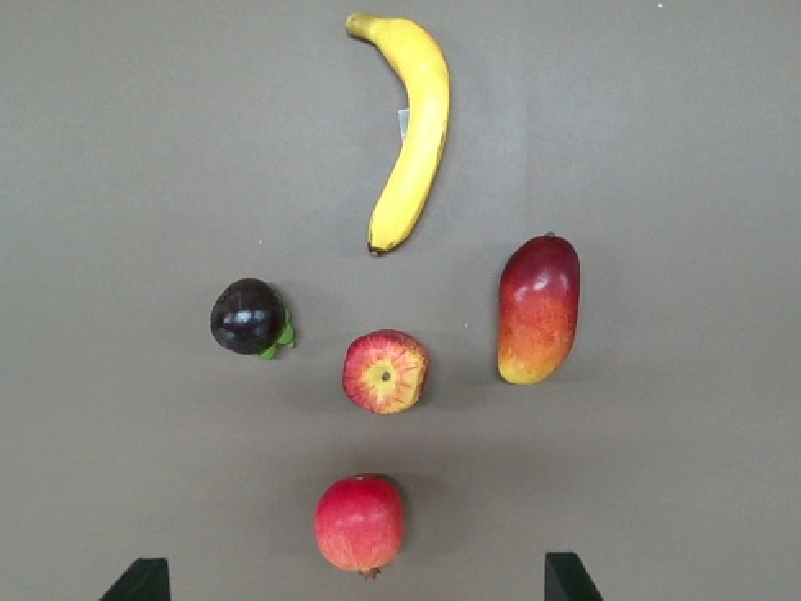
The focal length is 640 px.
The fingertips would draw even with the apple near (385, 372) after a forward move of 33.2 cm.
